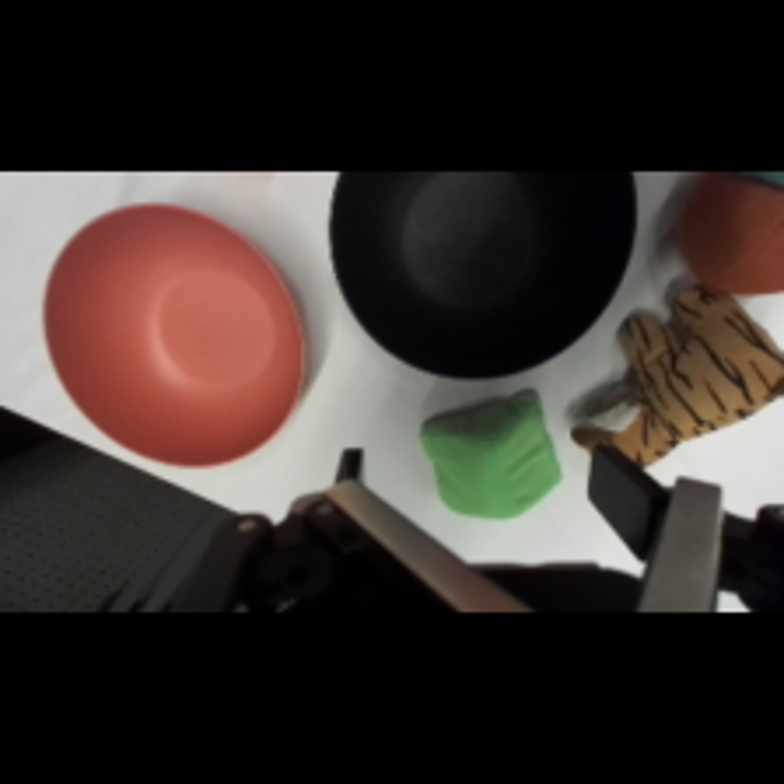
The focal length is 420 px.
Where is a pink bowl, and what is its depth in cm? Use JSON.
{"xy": [176, 334], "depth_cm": 33.5}
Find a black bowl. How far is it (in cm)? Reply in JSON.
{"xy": [481, 264], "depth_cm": 30.6}
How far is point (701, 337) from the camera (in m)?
0.268
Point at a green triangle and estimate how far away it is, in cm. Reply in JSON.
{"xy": [495, 453], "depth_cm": 30.3}
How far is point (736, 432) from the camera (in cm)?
33.9
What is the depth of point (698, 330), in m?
0.271
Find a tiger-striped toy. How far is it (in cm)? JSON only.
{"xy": [701, 376], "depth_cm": 26.3}
